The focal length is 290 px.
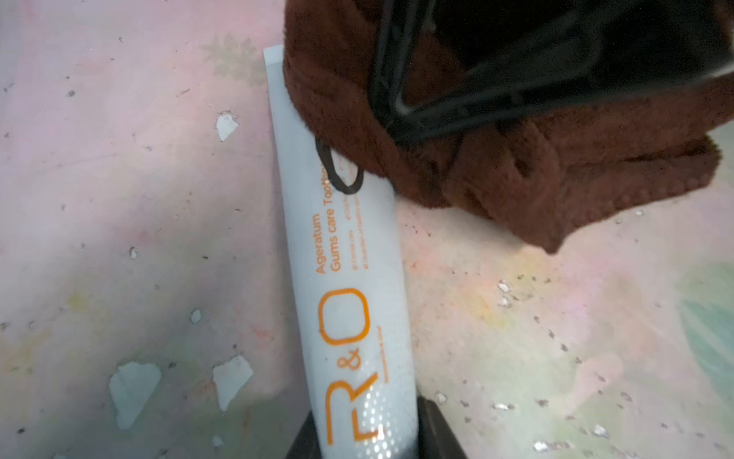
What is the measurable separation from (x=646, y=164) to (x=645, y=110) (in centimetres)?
1.7

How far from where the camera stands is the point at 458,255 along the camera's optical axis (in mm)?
105

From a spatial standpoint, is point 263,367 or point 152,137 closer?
point 263,367

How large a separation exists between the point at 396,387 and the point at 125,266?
0.361ft

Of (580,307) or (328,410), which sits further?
(580,307)

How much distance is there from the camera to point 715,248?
0.10 m

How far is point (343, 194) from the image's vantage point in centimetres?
9.1

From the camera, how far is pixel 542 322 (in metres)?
0.10

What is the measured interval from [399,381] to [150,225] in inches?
4.30

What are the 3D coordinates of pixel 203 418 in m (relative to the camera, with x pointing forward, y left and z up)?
(0.101, 0.055, -0.060)

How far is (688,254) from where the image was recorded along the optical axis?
101 mm

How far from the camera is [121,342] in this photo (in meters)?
0.11

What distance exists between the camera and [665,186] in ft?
0.32

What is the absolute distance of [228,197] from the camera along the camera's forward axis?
0.12 metres

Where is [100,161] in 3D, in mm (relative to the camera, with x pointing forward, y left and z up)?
(126, 110, 26)

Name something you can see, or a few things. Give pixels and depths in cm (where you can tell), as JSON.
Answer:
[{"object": "toothpaste tube", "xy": [348, 276], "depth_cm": 8.4}, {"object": "bunched brown cloth", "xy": [509, 175]}]

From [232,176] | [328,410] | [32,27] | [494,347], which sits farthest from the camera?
[32,27]

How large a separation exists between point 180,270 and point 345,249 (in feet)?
0.23
